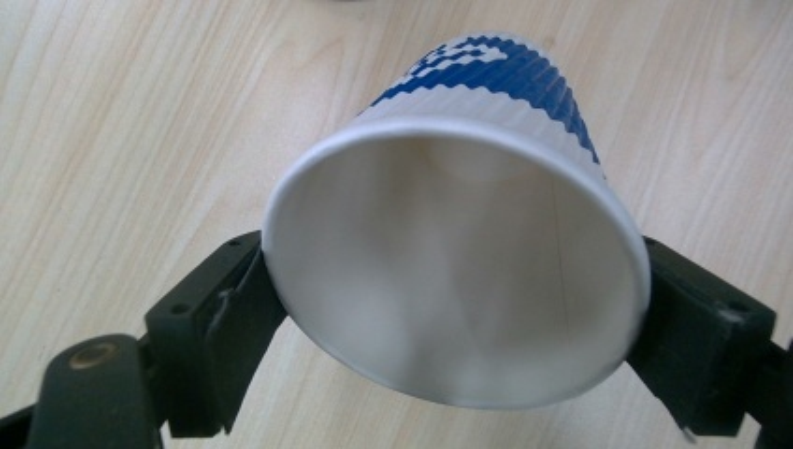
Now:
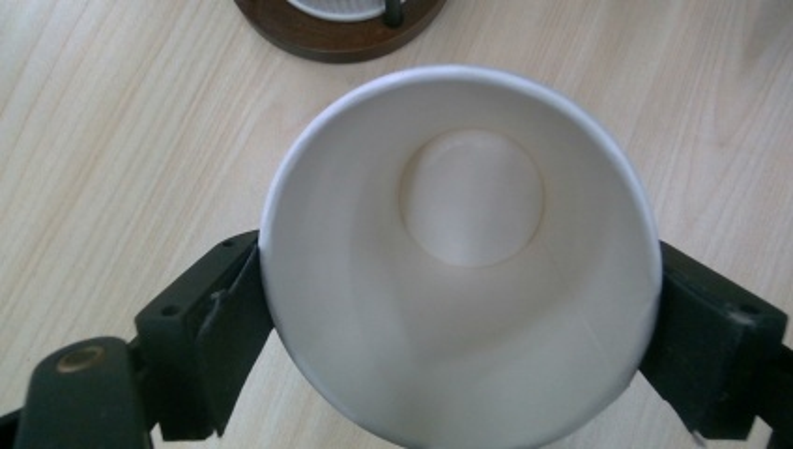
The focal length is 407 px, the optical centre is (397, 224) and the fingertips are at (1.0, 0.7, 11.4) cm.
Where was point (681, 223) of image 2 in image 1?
[688, 157]
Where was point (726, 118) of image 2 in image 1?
[737, 52]
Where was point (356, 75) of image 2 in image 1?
[366, 13]
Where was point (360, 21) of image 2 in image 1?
out of view
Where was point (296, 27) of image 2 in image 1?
out of view
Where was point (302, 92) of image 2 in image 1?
[312, 29]
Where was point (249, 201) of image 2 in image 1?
[264, 138]
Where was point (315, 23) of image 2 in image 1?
out of view
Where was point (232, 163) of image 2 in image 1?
[246, 101]
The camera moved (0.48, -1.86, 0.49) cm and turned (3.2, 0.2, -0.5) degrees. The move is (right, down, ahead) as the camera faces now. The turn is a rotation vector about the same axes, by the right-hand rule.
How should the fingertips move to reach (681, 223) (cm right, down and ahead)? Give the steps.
In image 1: (688, 157)
Lens distortion: small
Without the rotation = (688, 157) rotated by (-3.2, -0.2, 0.5) degrees = (684, 183)
Parallax in y = 183 - 223 = -40 px
Pixels from centre = 183 - 224 = -41 px
Depth = (focal length × move down - pixels from centre × move ahead) / parallax = (407 × (-1.86) - (-41) × 0.49) / (-40) = (-757.02 - (-20.09)) / (-40) = -736.93 / (-40) = 18.4 cm
Right of the camera ≈ 13.0 cm
Down from the camera ≈ -0.1 cm
Offset = (right, down, depth) - fingertips = (13.0, -0.1, 18.4) - (1.0, 0.7, 11.4) = (12.0, -0.8, 7.0) cm
If I closed now, would that point be between the fingertips? no
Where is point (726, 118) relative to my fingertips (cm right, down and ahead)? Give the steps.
In image 1: (737, 52)
Lens distortion: small
Without the rotation = (737, 52) rotated by (-3.2, -0.2, 0.5) degrees = (729, 82)
Parallax in y = 82 - 118 = -36 px
Pixels from centre = 82 - 224 = -142 px
Depth = (focal length × move down - pixels from centre × move ahead) / parallax = (407 × (-1.86) - (-142) × 0.49) / (-36) = (-757.02 - (-69.58)) / (-36) = -687.44 / (-36) = 19.1 cm
Right of the camera ≈ 15.6 cm
Down from the camera ≈ -5.0 cm
Offset = (right, down, depth) - fingertips = (15.6, -5.0, 19.1) - (1.0, 0.7, 11.4) = (14.6, -5.7, 7.7) cm
If I closed now, would that point be between the fingertips? no
